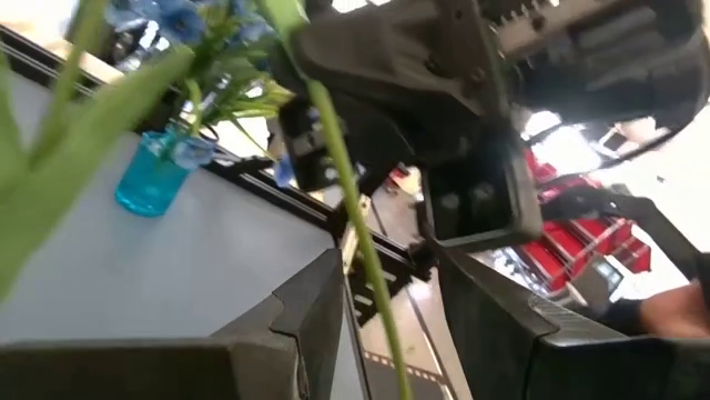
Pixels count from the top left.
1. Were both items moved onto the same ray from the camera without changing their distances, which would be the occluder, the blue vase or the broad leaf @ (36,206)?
the broad leaf
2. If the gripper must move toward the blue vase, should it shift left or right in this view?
left
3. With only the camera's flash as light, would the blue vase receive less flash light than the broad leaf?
yes
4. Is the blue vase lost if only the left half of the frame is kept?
no
